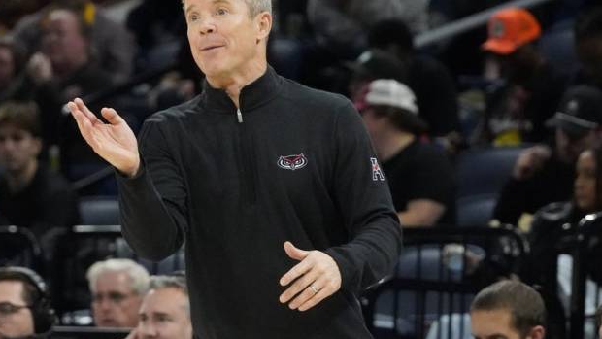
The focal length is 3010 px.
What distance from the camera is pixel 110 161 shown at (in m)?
6.25

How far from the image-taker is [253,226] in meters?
6.65

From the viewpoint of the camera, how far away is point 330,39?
20.0 m

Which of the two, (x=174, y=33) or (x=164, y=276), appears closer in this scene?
(x=164, y=276)

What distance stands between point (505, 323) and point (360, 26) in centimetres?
963

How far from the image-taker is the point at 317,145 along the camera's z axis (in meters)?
6.77

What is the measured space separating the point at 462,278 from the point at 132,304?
1.58 m

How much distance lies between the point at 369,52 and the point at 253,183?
991cm

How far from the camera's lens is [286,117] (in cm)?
688

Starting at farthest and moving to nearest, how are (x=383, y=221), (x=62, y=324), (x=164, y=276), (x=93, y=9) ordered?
(x=93, y=9), (x=62, y=324), (x=164, y=276), (x=383, y=221)

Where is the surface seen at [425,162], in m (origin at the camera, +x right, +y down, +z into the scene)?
(0.59, -0.03, 14.30)

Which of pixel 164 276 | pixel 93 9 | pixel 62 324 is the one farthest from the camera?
pixel 93 9

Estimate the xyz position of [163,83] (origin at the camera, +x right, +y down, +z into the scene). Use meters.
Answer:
(-0.93, -0.59, 20.40)

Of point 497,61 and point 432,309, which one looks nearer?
point 432,309

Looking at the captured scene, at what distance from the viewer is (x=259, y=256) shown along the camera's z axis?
21.8ft

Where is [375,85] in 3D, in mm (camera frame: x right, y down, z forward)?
(374, -420, 15132)

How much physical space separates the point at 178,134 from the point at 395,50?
11.3m

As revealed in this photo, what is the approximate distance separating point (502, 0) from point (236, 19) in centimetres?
1398

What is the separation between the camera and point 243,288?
6.65 meters

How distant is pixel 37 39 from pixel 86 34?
3.45ft

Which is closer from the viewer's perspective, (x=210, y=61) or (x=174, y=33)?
(x=210, y=61)

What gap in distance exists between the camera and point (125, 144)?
6289 mm

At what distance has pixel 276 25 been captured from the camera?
841 inches
